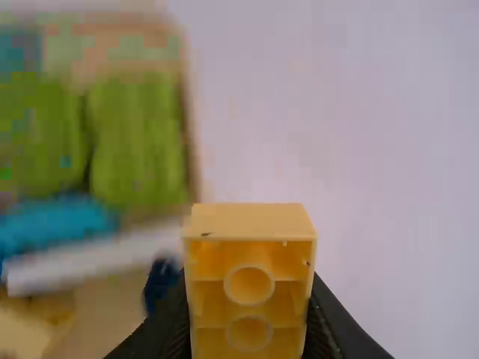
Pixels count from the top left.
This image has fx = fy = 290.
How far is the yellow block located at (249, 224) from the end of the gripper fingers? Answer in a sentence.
The yellow block located at (249, 224) lies roughly 1.2 inches from the fingertips.
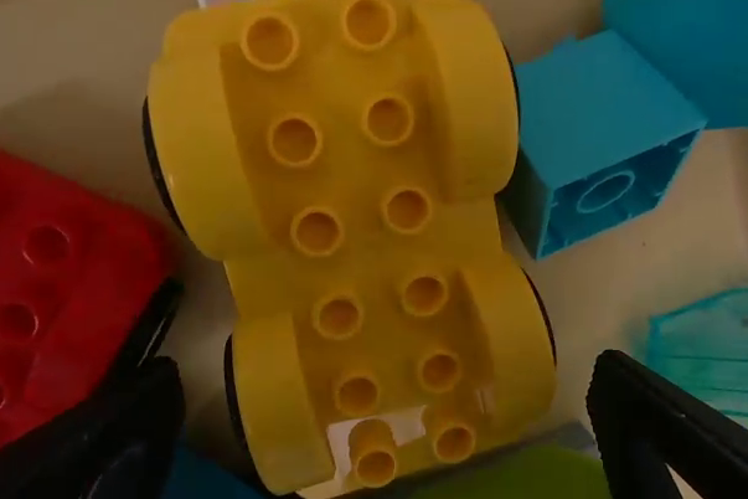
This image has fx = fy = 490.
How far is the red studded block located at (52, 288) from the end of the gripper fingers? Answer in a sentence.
The red studded block located at (52, 288) lies roughly 2.6 inches from the fingertips.
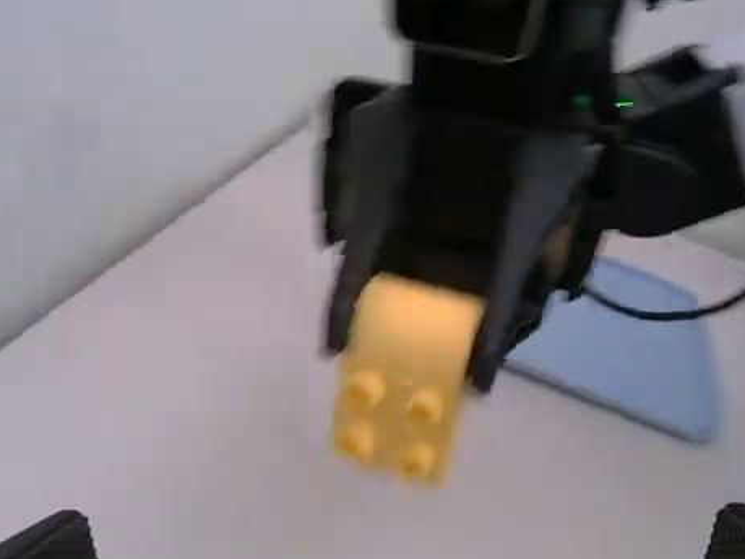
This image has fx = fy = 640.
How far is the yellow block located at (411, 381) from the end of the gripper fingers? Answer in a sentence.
The yellow block located at (411, 381) lies roughly 2.5 inches from the fingertips.
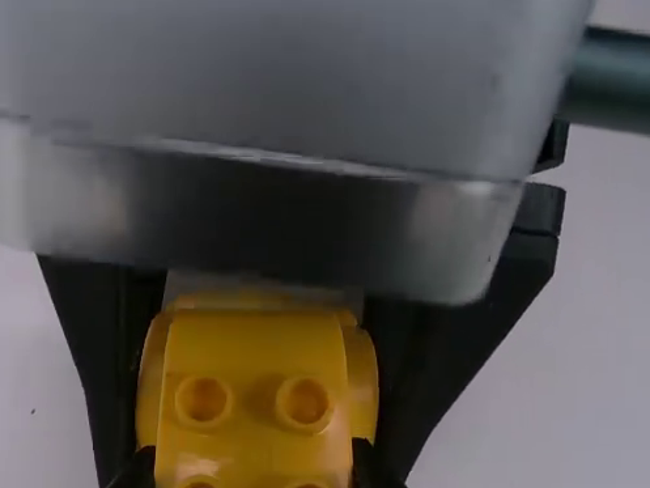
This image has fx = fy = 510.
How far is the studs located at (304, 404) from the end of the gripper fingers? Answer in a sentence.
The studs located at (304, 404) lies roughly 0.8 inches from the fingertips.
